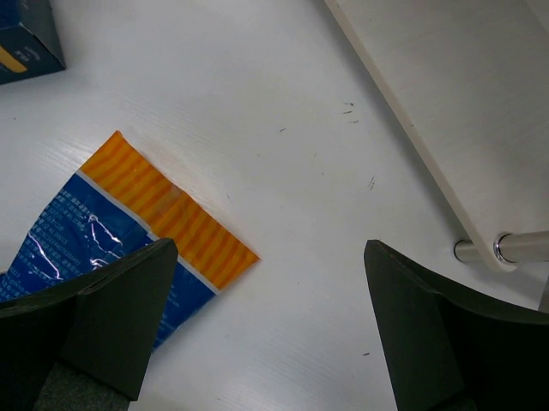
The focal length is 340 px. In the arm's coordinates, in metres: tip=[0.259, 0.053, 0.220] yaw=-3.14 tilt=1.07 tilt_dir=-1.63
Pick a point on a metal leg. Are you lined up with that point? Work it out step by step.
Metal leg: at (528, 247)
Going straight down, the gripper lands at: (257, 260)
Gap right in the picture ≈ 0.223 m
Gap up in the picture ≈ 0.009 m
Picture right, in the arm's axes = (cos(yaw), sin(yaw)) = (cos(-3.14), sin(-3.14)) = (-1.000, -0.002)
Picture up, in the arm's axes = (-sin(yaw), cos(yaw)) = (0.002, -1.000)
Move = gap right · picture right + gap up · picture up = 0.223 · (-1.000, -0.002) + 0.009 · (0.002, -1.000) = (-0.223, -0.009) m
Target = tip + move = (0.259, 0.053) + (-0.223, -0.009) = (0.036, 0.044) m
Length of the move = √((-0.223)² + (-0.009)²) = 0.223 m
Lined up (within 0.02 m)? 0.223 ≥ 0.02, so no
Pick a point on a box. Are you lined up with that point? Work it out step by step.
Box: at (31, 53)
Going straight down, the gripper lands at: (257, 260)
Gap right in the picture ≈ -0.229 m
Gap up in the picture ≈ 0.199 m
Picture right, in the arm's axes = (cos(yaw), sin(yaw)) = (cos(-3.14), sin(-3.14)) = (-1.000, -0.002)
Picture up, in the arm's axes = (-sin(yaw), cos(yaw)) = (0.002, -1.000)
Move = gap right · picture right + gap up · picture up = -0.229 · (-1.000, -0.002) + 0.199 · (0.002, -1.000) = (0.229, -0.199) m
Target = tip + move = (0.259, 0.053) + (0.229, -0.199) = (0.488, -0.146) m
Length of the move = √(0.229² + (-0.199)²) = 0.303 m
Lined up (within 0.02 m)? 0.303 ≥ 0.02, so no
